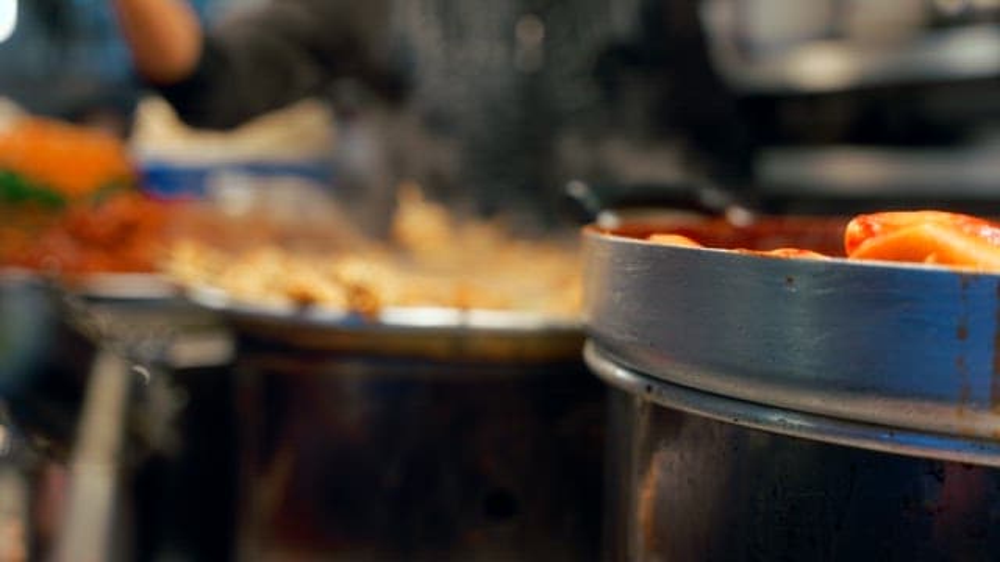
Is the spot at [821, 281] nearer the camera than the metal pan at [402, 331] is?
=> Yes.
Can you tell how far the spot at [669, 408] is from the camera?
=> Around 126cm.
Would the spot at [130, 236] be more than 100cm from the camera in this shot?
=> Yes.
Give me the range from the camera to the spot at [958, 288].
=> 111cm, roughly.
Report the point-to-point distance between the spot at [958, 288] and the metal pan at [402, 331].
=> The distance is about 69cm.
